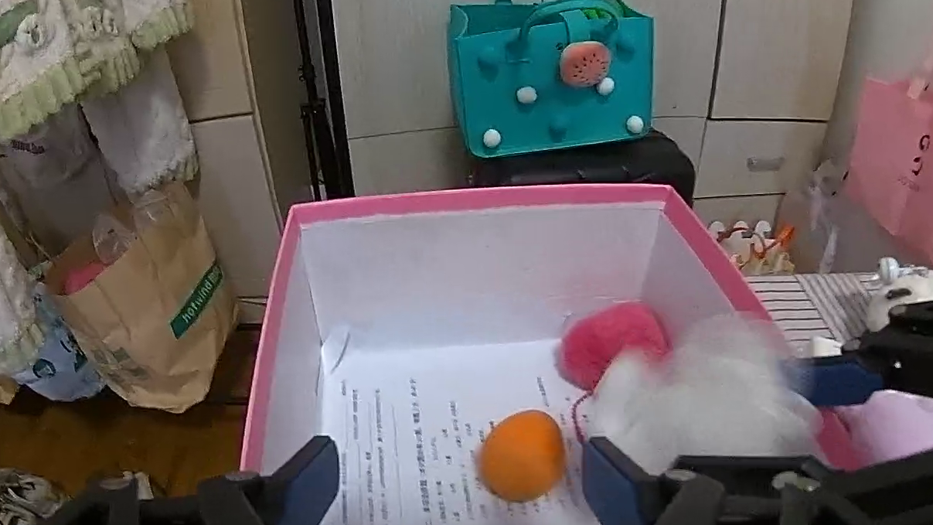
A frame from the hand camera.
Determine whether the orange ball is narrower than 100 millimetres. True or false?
true
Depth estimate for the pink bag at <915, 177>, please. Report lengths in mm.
751 millimetres
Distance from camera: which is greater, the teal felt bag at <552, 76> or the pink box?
the teal felt bag
